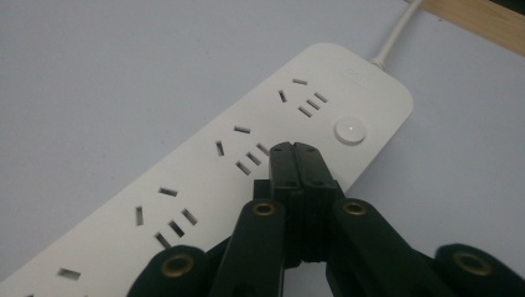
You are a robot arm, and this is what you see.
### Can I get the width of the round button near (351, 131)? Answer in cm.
I'd put it at 1.4 centimeters.

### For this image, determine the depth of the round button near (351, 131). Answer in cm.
It's 12.5 centimeters away.

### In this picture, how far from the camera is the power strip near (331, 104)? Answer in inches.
Estimated at 5.3 inches.

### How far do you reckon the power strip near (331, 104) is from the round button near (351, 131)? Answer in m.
About 0.018 meters, straight-line.

